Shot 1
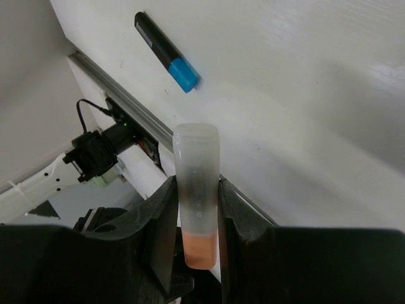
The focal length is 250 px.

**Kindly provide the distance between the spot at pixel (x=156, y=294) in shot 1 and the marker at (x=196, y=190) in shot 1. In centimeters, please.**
6 cm.

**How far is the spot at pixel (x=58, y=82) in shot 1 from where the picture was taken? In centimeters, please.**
68 cm.

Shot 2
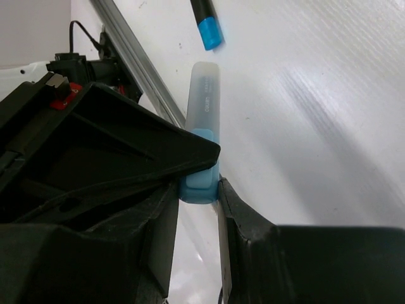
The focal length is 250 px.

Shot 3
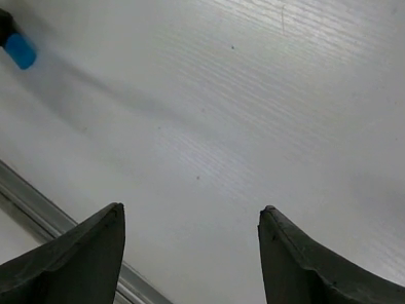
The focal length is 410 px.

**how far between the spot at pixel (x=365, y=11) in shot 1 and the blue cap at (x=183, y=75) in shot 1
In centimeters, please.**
18 cm.

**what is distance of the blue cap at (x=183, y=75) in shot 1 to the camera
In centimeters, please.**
28 cm.

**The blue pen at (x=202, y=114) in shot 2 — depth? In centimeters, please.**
16 cm.

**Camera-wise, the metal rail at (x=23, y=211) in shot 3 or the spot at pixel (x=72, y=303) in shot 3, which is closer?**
The spot at pixel (x=72, y=303) in shot 3.

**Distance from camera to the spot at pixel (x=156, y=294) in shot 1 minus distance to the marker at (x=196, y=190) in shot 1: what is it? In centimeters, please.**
-6 cm.

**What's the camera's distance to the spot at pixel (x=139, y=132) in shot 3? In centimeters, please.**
40 cm.

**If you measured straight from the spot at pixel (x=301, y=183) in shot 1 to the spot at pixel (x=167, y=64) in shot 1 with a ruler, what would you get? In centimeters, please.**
19 cm.

